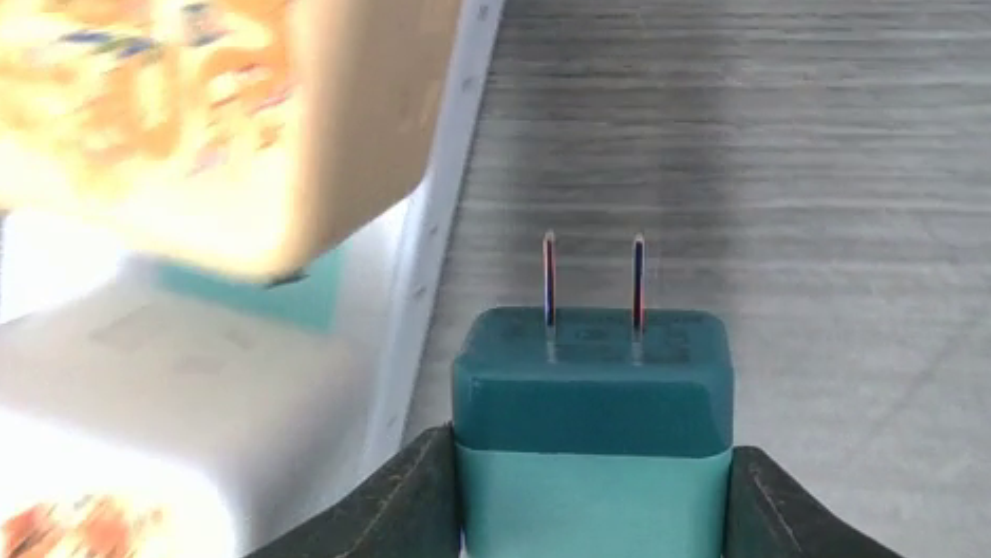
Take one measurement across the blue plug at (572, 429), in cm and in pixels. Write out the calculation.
True span ≈ 4.0 cm
Opposite edges: (455, 429), (730, 429)
Span in the image = 730 − 455 = 275 px
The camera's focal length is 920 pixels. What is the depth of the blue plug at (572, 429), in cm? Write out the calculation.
Distance from the camera = focal length × true span / span in the image = 920 × 4.0 / 275 = 13.4 cm
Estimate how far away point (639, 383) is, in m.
0.128
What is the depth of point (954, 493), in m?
0.204
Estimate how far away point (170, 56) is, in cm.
10.0
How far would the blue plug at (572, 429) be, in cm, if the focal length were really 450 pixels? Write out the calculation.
Distance from the camera = focal length × true span / span in the image = 450 × 4.0 / 275 = 6.5 cm
